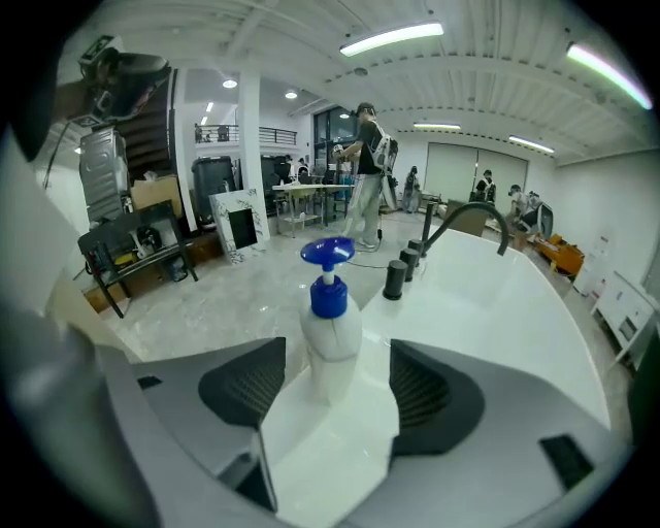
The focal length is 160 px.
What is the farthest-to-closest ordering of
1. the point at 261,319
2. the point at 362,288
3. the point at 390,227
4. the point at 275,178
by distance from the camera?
the point at 390,227, the point at 275,178, the point at 362,288, the point at 261,319

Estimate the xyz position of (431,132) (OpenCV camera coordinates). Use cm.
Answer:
(325.1, -437.8, 374.6)

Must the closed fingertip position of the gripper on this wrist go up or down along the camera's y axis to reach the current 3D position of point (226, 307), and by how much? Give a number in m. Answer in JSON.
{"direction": "down", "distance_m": 0.299}

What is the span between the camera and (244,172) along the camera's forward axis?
1.775 meters

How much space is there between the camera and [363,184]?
159.1 cm

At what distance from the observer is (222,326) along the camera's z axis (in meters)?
0.915

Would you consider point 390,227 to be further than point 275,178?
Yes

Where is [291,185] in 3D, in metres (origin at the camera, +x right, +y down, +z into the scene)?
(-0.642, -1.185, 2.153)

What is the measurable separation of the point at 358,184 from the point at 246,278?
155.6 cm

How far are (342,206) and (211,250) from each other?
291.7 cm

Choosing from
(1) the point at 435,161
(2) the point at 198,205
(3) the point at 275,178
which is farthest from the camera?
(1) the point at 435,161

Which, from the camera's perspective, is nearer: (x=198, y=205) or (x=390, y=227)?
(x=198, y=205)

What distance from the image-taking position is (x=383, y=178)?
1523mm

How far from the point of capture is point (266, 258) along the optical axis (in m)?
1.799

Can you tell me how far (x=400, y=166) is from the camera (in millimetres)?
4893

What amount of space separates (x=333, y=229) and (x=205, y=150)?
280.02 inches

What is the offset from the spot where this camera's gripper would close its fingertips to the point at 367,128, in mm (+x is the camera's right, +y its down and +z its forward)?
(343, -1405, 1139)

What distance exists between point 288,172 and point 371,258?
2.745m

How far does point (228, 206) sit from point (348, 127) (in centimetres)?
736.6

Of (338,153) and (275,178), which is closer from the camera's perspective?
(338,153)

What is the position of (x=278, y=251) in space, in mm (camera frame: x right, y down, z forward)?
(-724, -165, 1977)

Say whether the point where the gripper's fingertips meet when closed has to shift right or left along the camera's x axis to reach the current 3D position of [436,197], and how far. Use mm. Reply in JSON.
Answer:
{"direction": "right", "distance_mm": 3487}

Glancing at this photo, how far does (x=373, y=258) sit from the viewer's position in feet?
5.865

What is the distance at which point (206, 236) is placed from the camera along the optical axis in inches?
65.26

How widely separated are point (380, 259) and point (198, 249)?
2230 mm

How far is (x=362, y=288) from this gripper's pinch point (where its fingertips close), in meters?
1.243

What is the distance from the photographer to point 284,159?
2846mm
